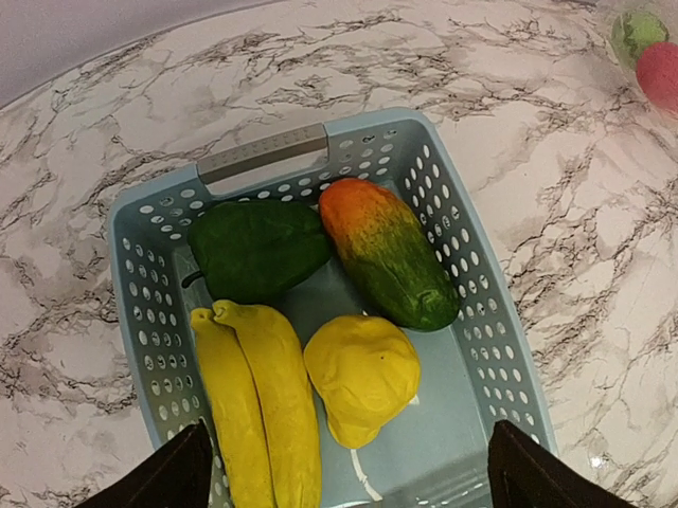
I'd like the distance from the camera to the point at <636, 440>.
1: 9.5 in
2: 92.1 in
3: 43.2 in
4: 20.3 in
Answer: 1: 9.5 in
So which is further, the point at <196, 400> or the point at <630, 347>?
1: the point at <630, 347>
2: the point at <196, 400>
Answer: 1: the point at <630, 347>
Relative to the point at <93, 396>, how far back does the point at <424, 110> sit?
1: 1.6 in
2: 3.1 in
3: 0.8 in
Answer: 2: 3.1 in
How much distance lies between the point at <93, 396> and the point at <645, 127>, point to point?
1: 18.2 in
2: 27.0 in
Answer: 2: 27.0 in
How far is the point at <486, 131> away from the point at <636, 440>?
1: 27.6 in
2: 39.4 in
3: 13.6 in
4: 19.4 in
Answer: 3: 13.6 in
